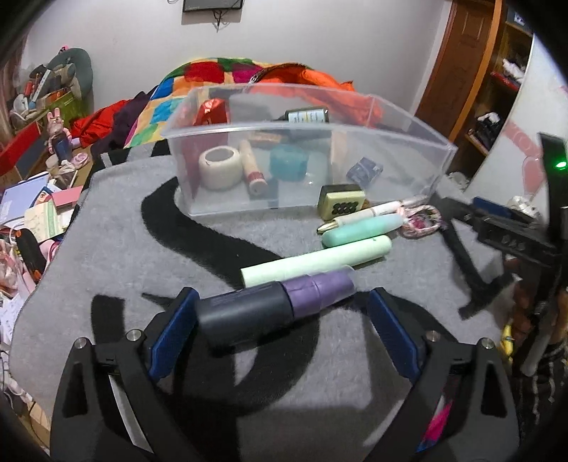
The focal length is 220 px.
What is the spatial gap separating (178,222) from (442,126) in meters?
2.369

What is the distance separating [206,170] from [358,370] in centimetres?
15.3

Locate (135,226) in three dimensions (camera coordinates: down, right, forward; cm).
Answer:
(-0.2, -11.8, 14.5)

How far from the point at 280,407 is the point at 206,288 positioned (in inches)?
3.14

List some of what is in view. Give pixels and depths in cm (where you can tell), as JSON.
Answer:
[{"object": "mahjong tile", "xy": [342, 201], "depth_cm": 16.4}, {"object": "tape roll", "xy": [220, 168], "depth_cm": 13.7}, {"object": "mint tube", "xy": [362, 229], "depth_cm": 14.9}, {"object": "grey mat", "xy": [117, 256], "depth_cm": 12.5}, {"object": "clear plastic bin", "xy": [408, 139]}, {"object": "purple clear cap", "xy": [320, 291]}]

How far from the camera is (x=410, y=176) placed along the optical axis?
0.182 metres

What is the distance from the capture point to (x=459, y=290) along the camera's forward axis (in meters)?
0.135

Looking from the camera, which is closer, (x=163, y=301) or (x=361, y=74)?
(x=163, y=301)

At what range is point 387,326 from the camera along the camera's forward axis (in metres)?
0.084

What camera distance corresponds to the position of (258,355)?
98 mm

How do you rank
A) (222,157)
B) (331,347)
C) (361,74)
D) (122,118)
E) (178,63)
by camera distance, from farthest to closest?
(361,74)
(178,63)
(122,118)
(222,157)
(331,347)

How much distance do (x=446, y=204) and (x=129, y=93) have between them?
1950 mm

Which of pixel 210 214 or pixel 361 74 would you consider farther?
pixel 361 74

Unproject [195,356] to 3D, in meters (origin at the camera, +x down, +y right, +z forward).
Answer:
(0.065, -0.046, 0.091)

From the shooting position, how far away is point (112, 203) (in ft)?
0.517

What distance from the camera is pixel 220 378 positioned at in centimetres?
8.6

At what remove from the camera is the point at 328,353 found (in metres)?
0.102

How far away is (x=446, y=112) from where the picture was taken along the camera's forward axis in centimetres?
143.7
